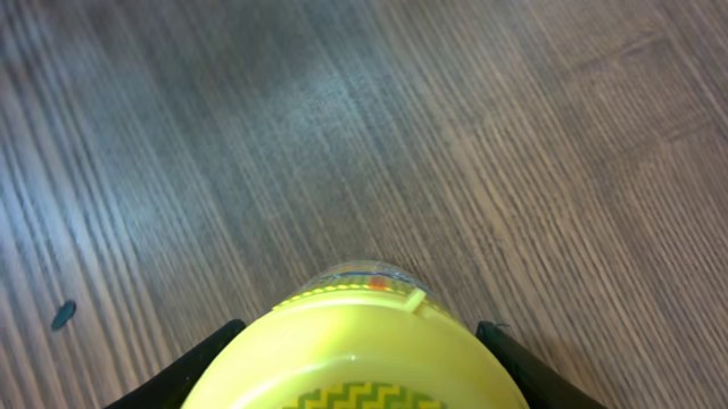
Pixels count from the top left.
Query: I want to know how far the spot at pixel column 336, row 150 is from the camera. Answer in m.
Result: 0.144
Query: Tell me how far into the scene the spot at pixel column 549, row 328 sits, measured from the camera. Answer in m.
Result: 0.135
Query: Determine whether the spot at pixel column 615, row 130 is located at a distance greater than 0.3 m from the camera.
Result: No.
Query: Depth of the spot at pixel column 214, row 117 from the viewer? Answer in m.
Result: 0.147
